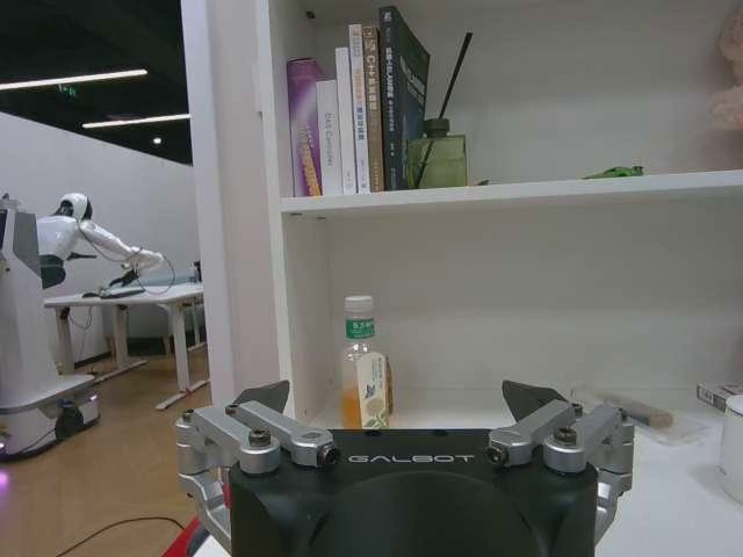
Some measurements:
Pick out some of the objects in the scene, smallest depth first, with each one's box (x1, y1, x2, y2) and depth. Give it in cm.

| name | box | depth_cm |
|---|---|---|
| green toy | [584, 166, 644, 180] | 62.5 |
| brown book | [362, 26, 385, 193] | 63.1 |
| clear plastic package | [571, 385, 709, 446] | 63.1 |
| white book | [349, 24, 370, 194] | 63.3 |
| plastic juice bottle | [341, 296, 391, 429] | 63.7 |
| white book | [336, 48, 358, 195] | 64.8 |
| purple book | [287, 58, 324, 196] | 65.8 |
| white book | [316, 80, 342, 196] | 65.9 |
| black book | [380, 7, 430, 190] | 67.5 |
| green glass diffuser bottle | [407, 118, 468, 188] | 69.7 |
| small box | [697, 384, 743, 412] | 70.9 |
| white desk | [45, 283, 209, 410] | 308.6 |

